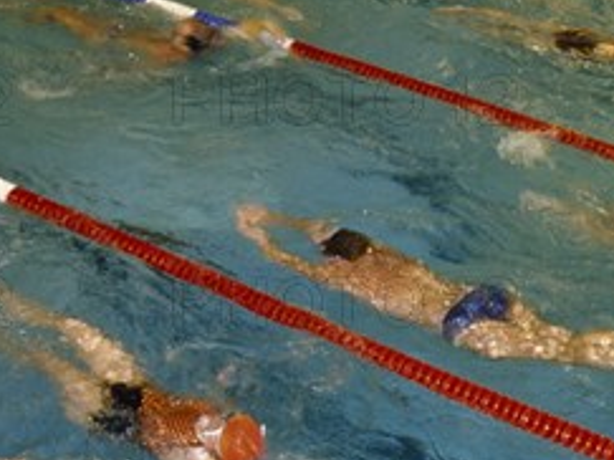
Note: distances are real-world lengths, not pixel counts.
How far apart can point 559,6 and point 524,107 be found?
44.9 inches

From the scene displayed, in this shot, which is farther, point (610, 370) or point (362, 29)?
point (362, 29)

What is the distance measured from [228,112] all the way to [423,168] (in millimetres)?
963

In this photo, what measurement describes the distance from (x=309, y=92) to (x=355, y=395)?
1.98 metres

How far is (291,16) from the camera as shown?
5.86 metres

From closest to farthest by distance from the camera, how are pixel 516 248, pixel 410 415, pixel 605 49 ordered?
1. pixel 410 415
2. pixel 516 248
3. pixel 605 49

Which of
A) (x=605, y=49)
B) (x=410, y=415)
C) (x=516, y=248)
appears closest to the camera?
(x=410, y=415)

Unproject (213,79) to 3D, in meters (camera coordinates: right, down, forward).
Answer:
(-0.44, -0.71, 5.35)

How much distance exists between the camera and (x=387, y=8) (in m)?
5.97

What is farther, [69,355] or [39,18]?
[39,18]

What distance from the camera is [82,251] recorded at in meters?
4.33

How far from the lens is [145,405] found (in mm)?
3517

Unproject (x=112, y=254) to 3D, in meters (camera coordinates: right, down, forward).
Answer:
(-0.72, 0.09, 4.31)

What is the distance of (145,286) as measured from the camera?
4.17m

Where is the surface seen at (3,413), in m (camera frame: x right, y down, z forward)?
(-0.95, 0.57, 3.70)

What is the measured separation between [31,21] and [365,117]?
1.85m

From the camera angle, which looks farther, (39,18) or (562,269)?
(39,18)

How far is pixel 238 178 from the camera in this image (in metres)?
4.76

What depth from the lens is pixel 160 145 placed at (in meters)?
4.95

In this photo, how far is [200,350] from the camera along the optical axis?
153 inches

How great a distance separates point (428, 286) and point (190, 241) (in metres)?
0.99

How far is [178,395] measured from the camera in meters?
3.74

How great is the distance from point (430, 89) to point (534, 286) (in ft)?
4.59
